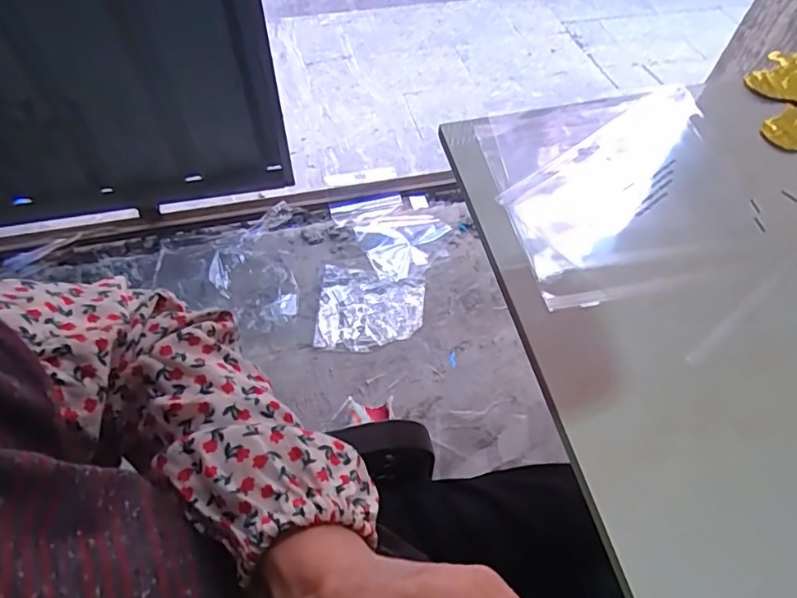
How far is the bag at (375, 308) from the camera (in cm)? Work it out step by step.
Endpoints: (318, 308), (424, 308)
True size ~ 26.1 cm
Size in pixels = 424 - 318 = 106 px
Focal length ~ 550 px
Distance = focal length * true size / size in pixels = 550 * 26.1 / 106 = 135.4 cm
